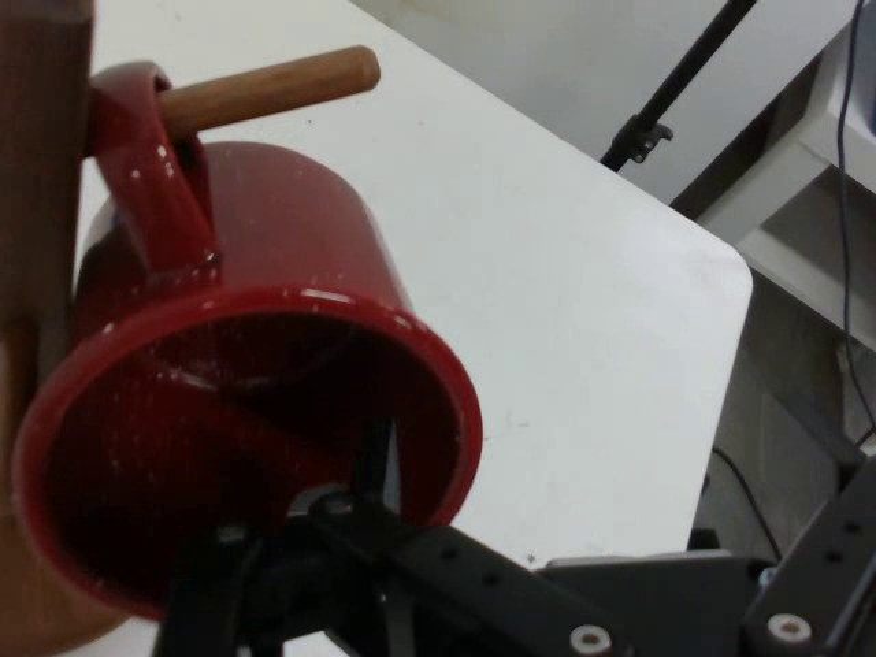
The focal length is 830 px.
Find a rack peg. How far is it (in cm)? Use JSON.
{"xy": [274, 84], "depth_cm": 16.9}
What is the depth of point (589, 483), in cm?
48.2
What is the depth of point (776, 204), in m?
1.08
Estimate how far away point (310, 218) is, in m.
0.19
